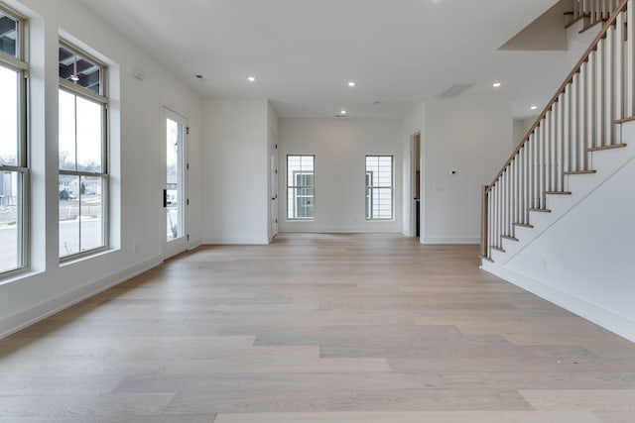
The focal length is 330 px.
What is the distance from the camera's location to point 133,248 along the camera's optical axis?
422cm

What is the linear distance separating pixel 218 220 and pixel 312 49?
3.96 meters

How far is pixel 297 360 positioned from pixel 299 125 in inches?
292

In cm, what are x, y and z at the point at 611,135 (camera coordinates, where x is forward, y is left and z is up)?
(268, -242, 63)

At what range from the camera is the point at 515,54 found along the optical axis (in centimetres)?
469

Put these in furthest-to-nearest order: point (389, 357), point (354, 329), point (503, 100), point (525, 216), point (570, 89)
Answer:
point (503, 100)
point (525, 216)
point (570, 89)
point (354, 329)
point (389, 357)

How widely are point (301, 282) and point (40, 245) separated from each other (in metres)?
2.49

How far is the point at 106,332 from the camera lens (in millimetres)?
2455

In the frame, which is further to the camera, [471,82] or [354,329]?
[471,82]

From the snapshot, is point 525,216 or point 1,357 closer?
point 1,357

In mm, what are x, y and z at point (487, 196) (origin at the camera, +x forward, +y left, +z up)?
(4594, -2399, 210)

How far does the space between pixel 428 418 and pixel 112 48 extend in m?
4.66

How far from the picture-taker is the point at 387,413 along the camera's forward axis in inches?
61.1

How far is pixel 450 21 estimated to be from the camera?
3670mm

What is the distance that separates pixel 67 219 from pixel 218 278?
5.48ft

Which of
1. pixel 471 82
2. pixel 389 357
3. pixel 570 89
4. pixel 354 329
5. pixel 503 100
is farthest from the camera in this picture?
pixel 503 100

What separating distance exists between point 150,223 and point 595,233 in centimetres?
505

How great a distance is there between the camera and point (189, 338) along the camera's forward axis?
235cm

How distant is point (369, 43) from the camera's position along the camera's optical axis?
165 inches

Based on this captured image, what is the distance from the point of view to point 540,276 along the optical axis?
3.37m

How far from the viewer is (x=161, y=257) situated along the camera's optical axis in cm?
495

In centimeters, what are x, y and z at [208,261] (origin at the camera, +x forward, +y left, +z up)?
(512, 171, -78)

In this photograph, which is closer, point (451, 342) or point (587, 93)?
point (451, 342)
